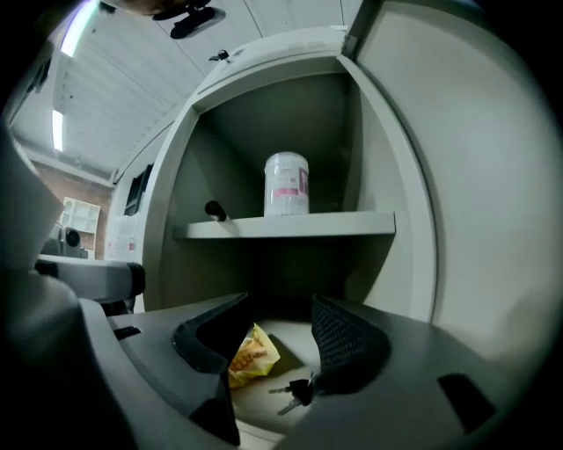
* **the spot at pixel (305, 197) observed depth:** 5.7 in
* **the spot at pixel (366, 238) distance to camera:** 7.5 in
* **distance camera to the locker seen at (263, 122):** 9.5 in
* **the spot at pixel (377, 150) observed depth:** 4.7 in
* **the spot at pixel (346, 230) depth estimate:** 4.5 in
